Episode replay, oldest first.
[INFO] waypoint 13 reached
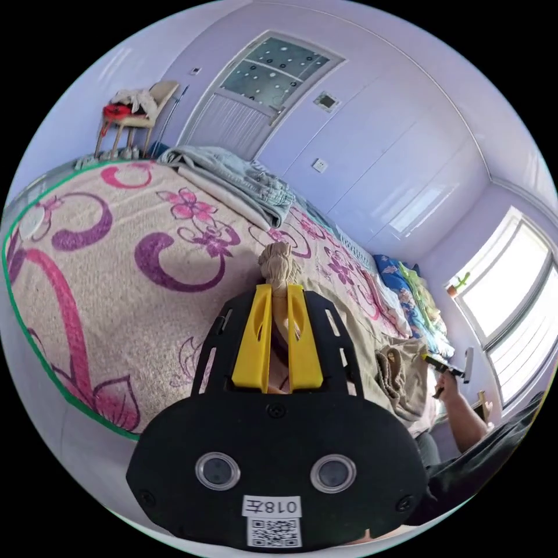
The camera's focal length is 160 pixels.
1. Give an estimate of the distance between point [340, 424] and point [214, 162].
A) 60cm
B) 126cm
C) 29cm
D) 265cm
A)
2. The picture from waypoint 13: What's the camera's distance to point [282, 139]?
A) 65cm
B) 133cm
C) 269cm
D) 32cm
B)
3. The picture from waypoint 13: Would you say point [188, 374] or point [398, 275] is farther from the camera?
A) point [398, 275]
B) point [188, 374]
A)
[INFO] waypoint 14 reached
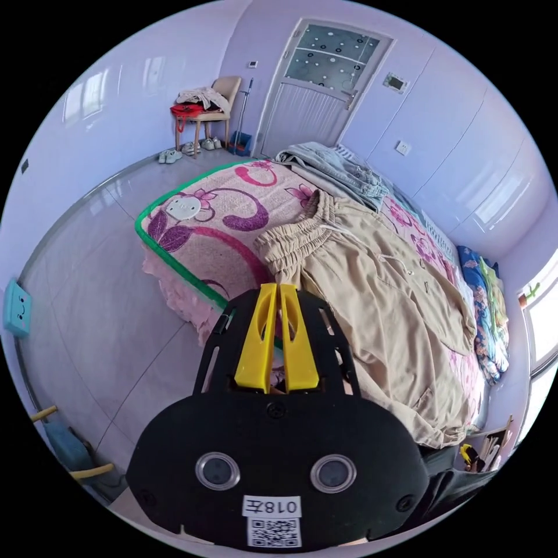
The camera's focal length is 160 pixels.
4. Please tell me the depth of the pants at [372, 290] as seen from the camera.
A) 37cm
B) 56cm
A)
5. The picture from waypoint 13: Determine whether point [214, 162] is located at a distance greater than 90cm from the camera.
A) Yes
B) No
B)
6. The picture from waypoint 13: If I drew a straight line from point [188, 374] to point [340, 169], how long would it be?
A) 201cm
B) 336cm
A)
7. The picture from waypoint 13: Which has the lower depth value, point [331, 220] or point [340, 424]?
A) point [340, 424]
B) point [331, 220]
A)
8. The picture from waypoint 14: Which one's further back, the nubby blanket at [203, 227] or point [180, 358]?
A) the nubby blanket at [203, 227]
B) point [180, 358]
B)
